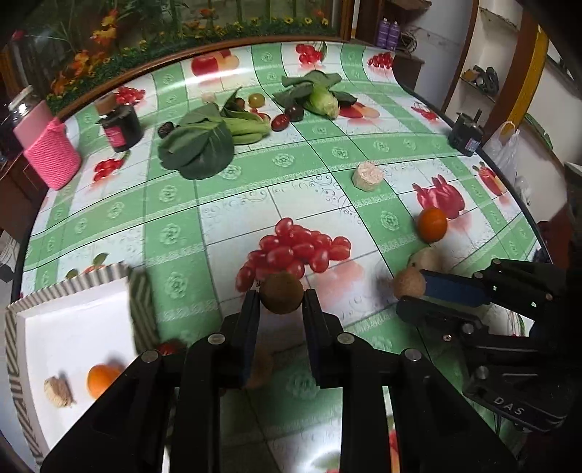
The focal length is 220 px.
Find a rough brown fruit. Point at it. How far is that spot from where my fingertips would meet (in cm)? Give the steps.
Where the fingertips would meet: pixel (279, 296), depth ~ 13.1 cm
Rough brown fruit: pixel (279, 291), depth ~ 11.3 cm
Forward = object depth - fingertip depth = 11.3 - 13.1 = -1.8 cm
Right of the fingertips ~ 0.0 cm
Down from the fingertips ~ -0.8 cm
Total distance = sqrt(forward**2 + right**2 + down**2) = sqrt((-1.8)**2 + 0.0**2 + (-0.8)**2) = 2.0 cm
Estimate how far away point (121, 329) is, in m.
0.135
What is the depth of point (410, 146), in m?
0.263
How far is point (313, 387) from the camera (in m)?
0.125
